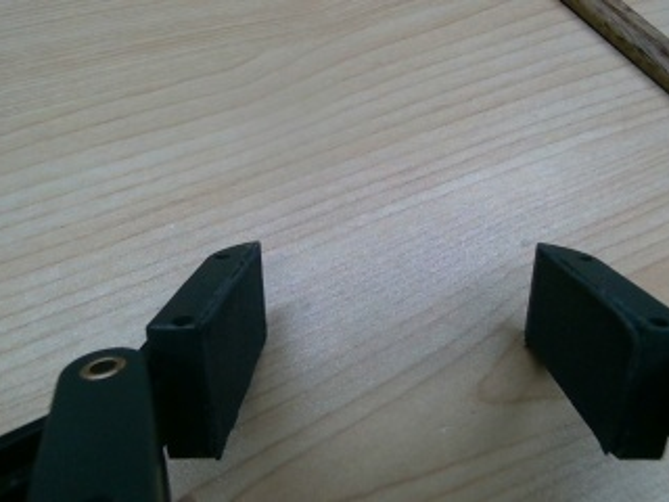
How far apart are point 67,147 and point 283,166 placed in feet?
0.216

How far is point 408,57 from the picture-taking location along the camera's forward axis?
15.6cm

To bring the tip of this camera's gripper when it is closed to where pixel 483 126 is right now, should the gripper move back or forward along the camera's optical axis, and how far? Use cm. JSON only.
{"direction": "forward", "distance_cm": 2.6}

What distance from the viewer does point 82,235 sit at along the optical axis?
4.86 inches

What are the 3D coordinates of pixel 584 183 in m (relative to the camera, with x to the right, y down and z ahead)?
(0.072, -0.020, 0.127)

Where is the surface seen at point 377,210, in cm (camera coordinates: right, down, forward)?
(1.2, -1.1, 12.5)

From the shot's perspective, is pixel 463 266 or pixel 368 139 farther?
pixel 368 139

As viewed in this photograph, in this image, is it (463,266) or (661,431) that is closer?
(661,431)

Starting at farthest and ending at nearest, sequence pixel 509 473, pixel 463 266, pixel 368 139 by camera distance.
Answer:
1. pixel 368 139
2. pixel 463 266
3. pixel 509 473

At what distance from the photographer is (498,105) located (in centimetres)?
14.3

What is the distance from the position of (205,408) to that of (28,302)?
74mm

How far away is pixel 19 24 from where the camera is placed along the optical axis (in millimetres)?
170

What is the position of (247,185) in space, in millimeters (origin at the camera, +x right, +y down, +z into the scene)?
(-24, -19, 130)

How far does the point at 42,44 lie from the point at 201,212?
0.325ft

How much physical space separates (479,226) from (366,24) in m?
0.093

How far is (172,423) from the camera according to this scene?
0.228 feet

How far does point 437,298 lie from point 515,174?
47 mm

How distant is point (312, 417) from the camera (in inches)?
3.87

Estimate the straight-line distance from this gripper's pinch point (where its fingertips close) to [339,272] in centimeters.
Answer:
1.3

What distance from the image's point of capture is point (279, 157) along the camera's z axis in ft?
0.442

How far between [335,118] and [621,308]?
0.332 ft

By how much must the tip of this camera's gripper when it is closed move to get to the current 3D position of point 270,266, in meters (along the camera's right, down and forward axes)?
(-0.031, -0.004, 0.004)

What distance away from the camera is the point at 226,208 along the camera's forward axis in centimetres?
12.7

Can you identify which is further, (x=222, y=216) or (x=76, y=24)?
(x=76, y=24)

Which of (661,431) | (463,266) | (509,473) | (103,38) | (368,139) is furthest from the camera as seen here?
(103,38)

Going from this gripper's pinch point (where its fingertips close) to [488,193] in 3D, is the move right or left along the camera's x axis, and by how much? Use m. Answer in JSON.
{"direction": "right", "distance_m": 0.029}

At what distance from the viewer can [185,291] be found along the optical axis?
0.243 ft
